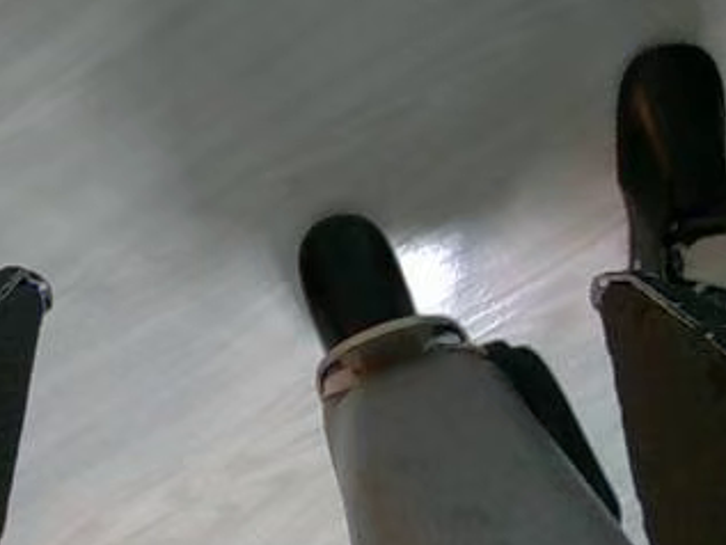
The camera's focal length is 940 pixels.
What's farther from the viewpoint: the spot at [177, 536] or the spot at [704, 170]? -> The spot at [177, 536]
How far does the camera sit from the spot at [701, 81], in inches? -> 23.2 in
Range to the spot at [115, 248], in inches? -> 24.2 in
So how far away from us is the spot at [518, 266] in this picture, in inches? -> 24.7 in
